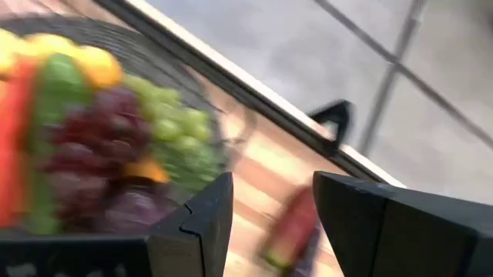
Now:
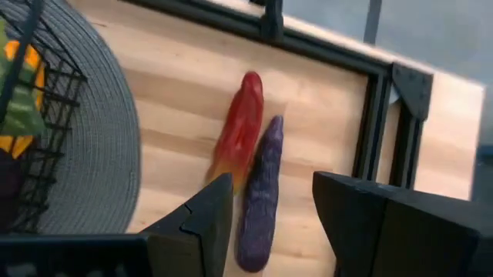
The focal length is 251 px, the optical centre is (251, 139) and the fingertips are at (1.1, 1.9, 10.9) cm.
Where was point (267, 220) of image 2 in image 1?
out of view
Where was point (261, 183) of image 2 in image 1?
[303, 262]
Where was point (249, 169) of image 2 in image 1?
[294, 249]
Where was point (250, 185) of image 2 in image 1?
[296, 262]
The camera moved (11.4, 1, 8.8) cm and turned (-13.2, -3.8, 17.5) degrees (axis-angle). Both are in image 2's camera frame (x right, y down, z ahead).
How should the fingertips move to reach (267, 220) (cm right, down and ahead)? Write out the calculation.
Match in image 1: out of view, so can't triangulate
Depth by eye ≈ 25.0 cm
Right of the camera = (x − centre x) × depth / focal length = (267 − 251) × 25.0 / 251 = 1.6 cm
Down from the camera = (y − centre y) × depth / focal length = (220 − 139) × 25.0 / 251 = 8.1 cm
Offset = (right, down, depth) − fingertips = (1.6, 8.1, 25.0) − (1.1, 1.9, 10.9) = (0.5, 6.2, 14.1) cm
If I closed now, would that point be between the fingertips? no
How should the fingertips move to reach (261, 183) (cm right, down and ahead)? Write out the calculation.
Match in image 1: (303, 262)
Lens distortion: small
With the camera's turn undone = (303, 262) rotated by (13.2, 3.8, -17.5) degrees = (341, 177)
Parallax in x = 341 − 261 = 80 px
Pixels from centre = 341 − 251 = 90 px
Depth = (focal length × move right − pixels from centre × move ahead) / parallax = (251 × 11.4 − 90 × 8.8) / 80 = (2861.4 − 792) / 80 = 2069.4 / 80 = 25.9 cm
Right of the camera = (x − centre x) × depth / focal length = (261 − 251) × 25.9 / 251 = 1.0 cm
Down from the camera = (y − centre y) × depth / focal length = (183 − 139) × 25.9 / 251 = 4.5 cm
Offset = (right, down, depth) − fingertips = (1.0, 4.5, 25.9) − (1.1, 1.9, 10.9) = (-0.1, 2.6, 15.0) cm
If I closed now, would that point be between the fingertips? no
